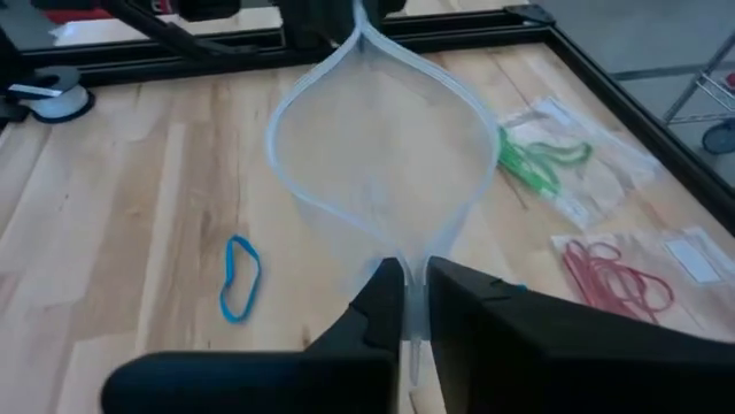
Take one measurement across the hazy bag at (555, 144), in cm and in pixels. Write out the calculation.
Physical size: about 15.1 cm
Edge pixels: (518, 114), (623, 198)
Apparent size = sqrt((623 - 518)^2 + (198 - 114)^2) = 134 px
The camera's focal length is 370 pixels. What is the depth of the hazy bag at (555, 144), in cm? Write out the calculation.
Distance = focal length * physical size / apparent size = 370 * 15.1 / 134 = 41.7 cm
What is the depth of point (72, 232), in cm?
33.9
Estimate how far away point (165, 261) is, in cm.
32.3
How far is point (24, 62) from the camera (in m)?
0.457
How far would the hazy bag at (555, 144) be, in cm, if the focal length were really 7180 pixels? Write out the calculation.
Distance = focal length * physical size / apparent size = 7180 * 15.1 / 134 = 809.1 cm
